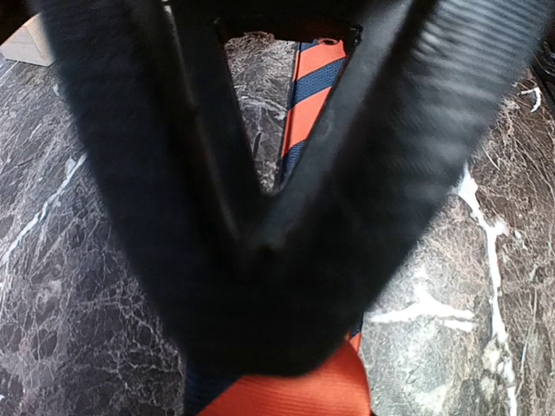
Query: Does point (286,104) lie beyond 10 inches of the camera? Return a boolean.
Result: False
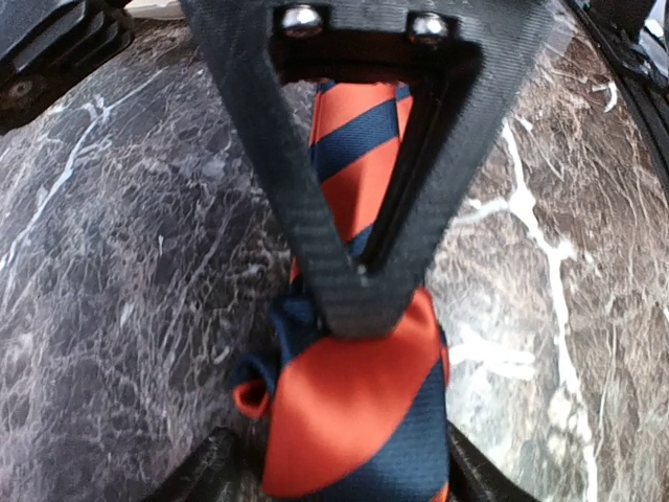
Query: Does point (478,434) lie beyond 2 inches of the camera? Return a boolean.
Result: True
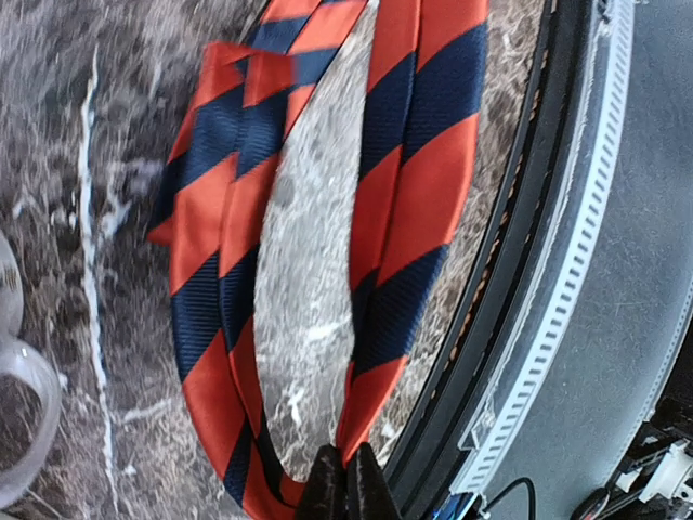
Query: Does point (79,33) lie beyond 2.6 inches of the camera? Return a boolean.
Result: True
